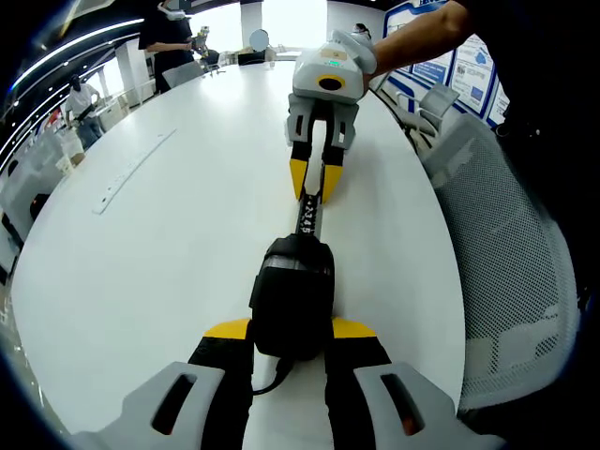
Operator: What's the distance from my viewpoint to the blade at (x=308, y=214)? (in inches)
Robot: Depth: 9.4 in.
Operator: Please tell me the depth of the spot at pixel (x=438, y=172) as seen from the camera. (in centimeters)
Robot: Depth: 32.2 cm.
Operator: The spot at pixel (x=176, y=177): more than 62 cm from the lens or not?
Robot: no
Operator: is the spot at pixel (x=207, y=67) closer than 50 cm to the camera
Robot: no
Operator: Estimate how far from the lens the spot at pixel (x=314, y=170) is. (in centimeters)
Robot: 30.1 cm from the camera.
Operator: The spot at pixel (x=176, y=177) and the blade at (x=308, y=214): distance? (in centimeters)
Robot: Best guess: 23.9 cm.
